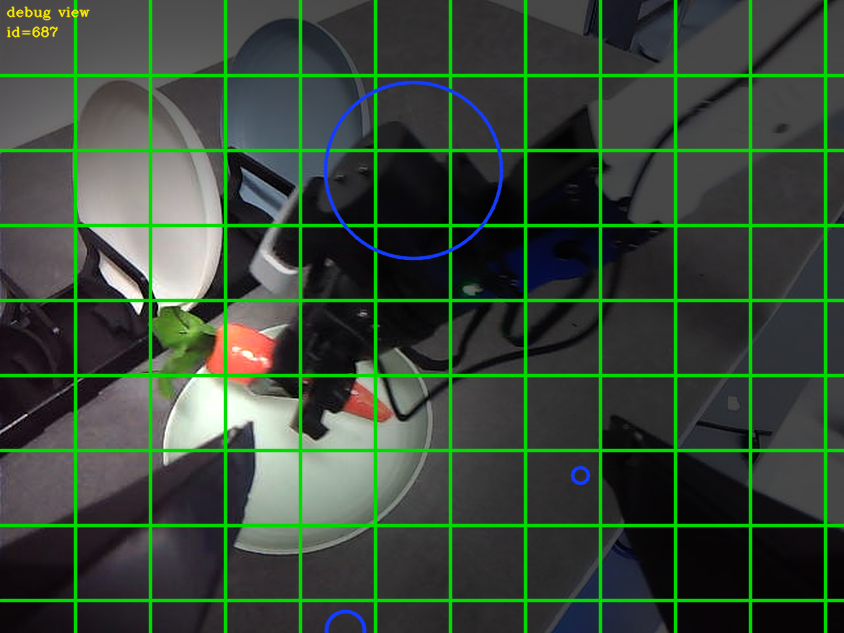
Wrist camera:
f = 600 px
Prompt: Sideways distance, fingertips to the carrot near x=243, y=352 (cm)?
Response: left: 14.7 cm

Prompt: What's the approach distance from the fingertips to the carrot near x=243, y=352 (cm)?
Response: about 31.3 cm

